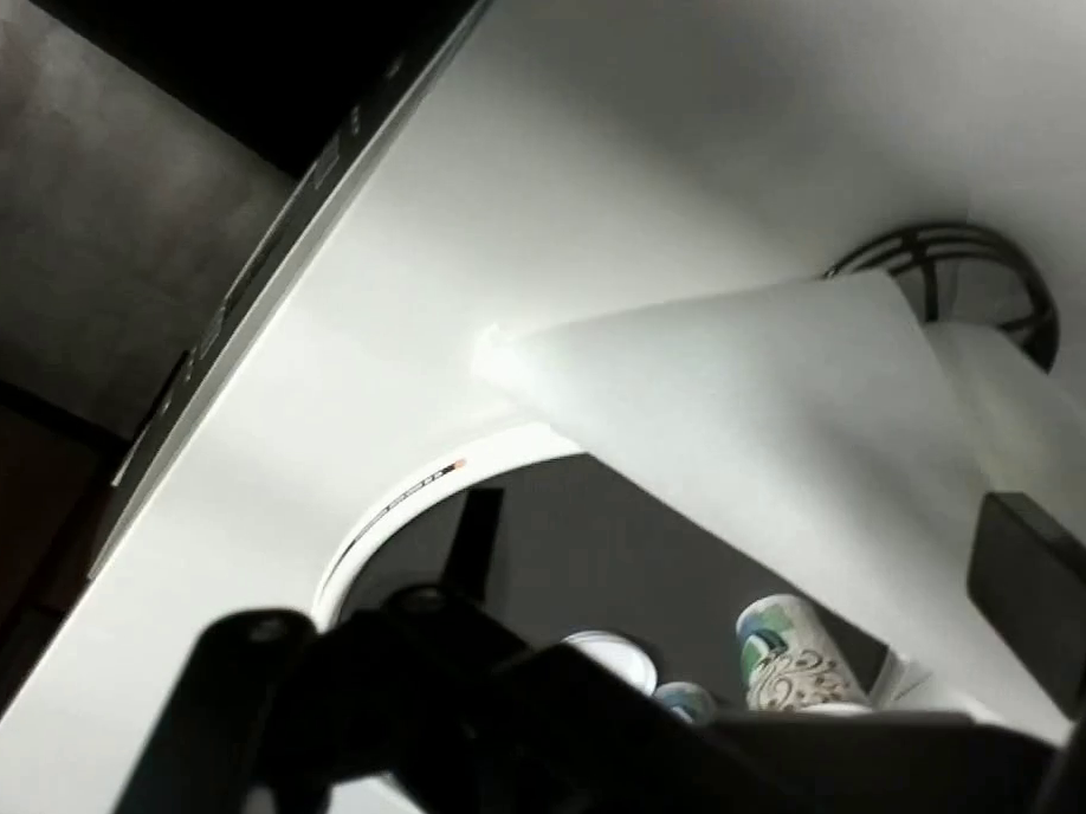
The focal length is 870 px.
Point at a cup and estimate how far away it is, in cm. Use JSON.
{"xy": [797, 676], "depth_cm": 55.6}
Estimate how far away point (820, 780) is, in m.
0.086
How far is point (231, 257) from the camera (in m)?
1.443
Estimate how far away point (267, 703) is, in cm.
9.4
